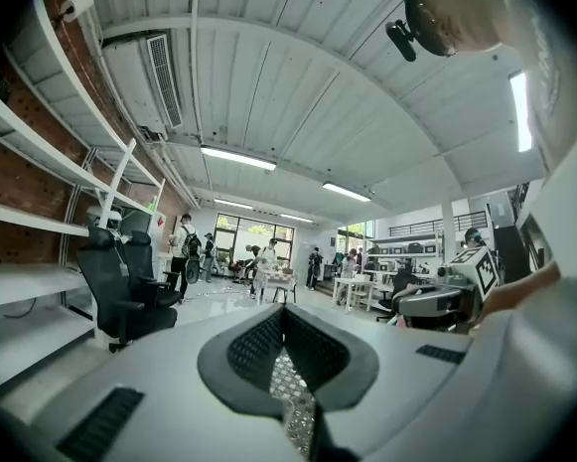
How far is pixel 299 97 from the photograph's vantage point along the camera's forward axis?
1427 mm

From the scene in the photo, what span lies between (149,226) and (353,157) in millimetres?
3460

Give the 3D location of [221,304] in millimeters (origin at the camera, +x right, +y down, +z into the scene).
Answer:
(-1356, 1516, 2740)

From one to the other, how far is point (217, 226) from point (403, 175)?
5.238m

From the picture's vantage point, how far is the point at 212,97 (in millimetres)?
1416

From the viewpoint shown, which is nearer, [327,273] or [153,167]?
[153,167]

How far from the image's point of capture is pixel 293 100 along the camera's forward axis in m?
1.481

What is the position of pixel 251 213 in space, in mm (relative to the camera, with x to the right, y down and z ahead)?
(-1199, -586, 4783)

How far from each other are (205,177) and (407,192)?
204.52 inches

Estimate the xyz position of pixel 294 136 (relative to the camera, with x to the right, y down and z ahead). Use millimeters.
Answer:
(98, -1443, 2065)

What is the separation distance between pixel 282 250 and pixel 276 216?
3.763 feet

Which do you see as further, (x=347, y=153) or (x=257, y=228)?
(x=257, y=228)

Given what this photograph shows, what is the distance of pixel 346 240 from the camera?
492.5 cm

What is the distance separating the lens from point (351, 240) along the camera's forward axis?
4928mm

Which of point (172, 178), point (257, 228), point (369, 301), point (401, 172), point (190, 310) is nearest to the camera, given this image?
point (190, 310)

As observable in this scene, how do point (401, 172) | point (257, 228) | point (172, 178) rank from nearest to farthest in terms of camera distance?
point (401, 172), point (172, 178), point (257, 228)

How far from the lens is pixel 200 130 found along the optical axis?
5.646ft

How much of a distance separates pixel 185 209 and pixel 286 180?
3.897m

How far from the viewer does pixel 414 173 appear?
2.310 meters

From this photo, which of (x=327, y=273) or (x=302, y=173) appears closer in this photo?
(x=302, y=173)

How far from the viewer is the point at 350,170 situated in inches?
106.84

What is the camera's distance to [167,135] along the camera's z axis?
179.0cm

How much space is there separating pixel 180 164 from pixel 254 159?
92.87 inches
